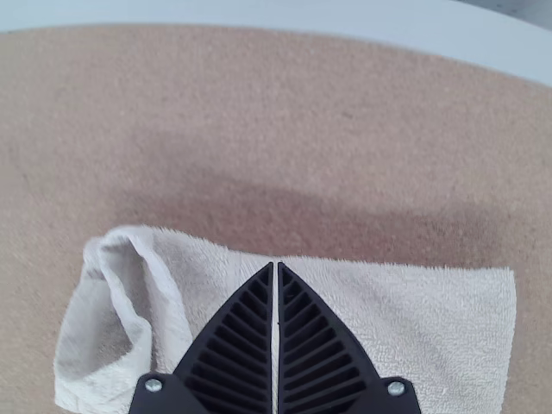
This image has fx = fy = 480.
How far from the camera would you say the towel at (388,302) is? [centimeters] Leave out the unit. 23.0
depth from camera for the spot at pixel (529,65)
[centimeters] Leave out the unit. 26.9
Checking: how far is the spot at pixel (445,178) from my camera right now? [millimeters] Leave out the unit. 252
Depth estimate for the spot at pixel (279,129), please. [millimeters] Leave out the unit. 255
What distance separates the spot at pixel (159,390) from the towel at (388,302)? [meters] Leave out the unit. 0.157
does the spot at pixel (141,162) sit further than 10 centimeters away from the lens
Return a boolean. True
